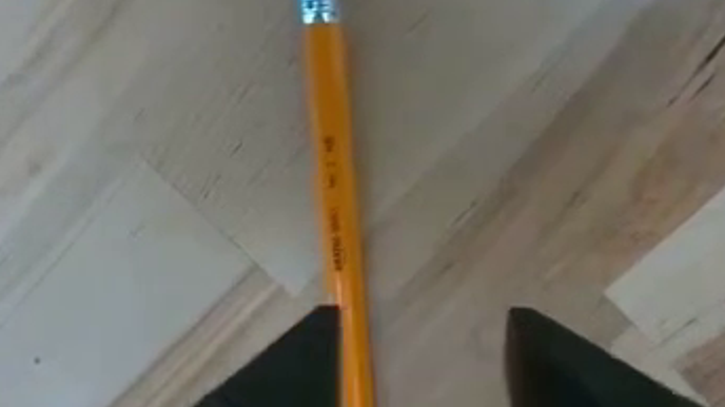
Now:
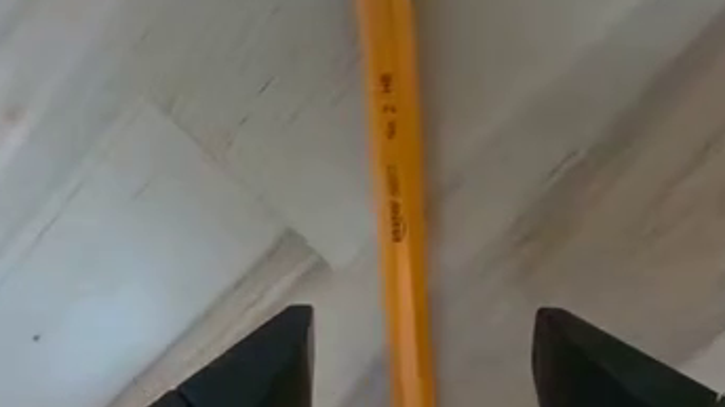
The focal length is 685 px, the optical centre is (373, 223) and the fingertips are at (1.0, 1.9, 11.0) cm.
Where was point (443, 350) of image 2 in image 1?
[379, 366]
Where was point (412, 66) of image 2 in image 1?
[348, 132]
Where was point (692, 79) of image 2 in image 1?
[558, 145]
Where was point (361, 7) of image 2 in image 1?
[309, 89]
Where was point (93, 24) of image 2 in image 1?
[105, 100]
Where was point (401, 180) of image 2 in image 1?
[341, 219]
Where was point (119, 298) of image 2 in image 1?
[112, 325]
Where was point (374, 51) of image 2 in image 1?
[319, 120]
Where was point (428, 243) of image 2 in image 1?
[365, 273]
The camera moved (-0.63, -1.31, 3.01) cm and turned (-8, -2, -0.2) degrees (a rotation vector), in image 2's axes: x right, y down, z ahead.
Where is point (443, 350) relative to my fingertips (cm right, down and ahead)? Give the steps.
In image 1: (379, 366)
Lens distortion: small
Corrected for the turn = (379, 366) rotated by (8, 2, 0.2) degrees = (402, 269)
Shift in y = 269 - 350 = -81 px
Pixels from centre = 269 - 223 = 46 px
Depth = (focal length × move down - pixels from centre × move ahead) / shift = (685 × (-1.31) - 46 × 3.01) / (-81) = (-897.35 - 138.46) / (-81) = -1035.81 / (-81) = 12.8 cm
Right of the camera = (x - centre x) × depth / focal length = (443 - 373) × 12.8 / 685 = 1.3 cm
Down from the camera = (y - centre y) × depth / focal length = (350 - 223) × 12.8 / 685 = 2.4 cm
Offset = (right, down, depth) - fingertips = (1.3, 2.4, 12.8) - (1.0, 1.9, 11.0) = (0.3, 0.5, 1.8) cm
Between the fingers? no
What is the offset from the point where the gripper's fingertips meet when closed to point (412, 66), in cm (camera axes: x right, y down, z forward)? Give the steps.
In image 1: (348, 132)
Lens distortion: small
Corrected for the turn = (348, 132) rotated by (8, 2, 0.2) degrees = (372, 32)
Shift in x = 372 - 412 = -40 px
Pixels from centre = 372 - 373 = -1 px
Depth = (focal length × move right - pixels from centre × move ahead) / shift = (685 × (-0.63) - (-1) × 3.01) / (-40) = (-431.55 - (-3.01)) / (-40) = -428.54 / (-40) = 10.7 cm
Right of the camera = (x - centre x) × depth / focal length = (412 - 373) × 10.7 / 685 = 0.6 cm
Down from the camera = (y - centre y) × depth / focal length = (66 - 223) × 10.7 / 685 = -2.5 cm
Offset = (right, down, depth) - fingertips = (0.6, -2.5, 10.7) - (1.0, 1.9, 11.0) = (-0.4, -4.4, -0.3) cm
Between the fingers? no
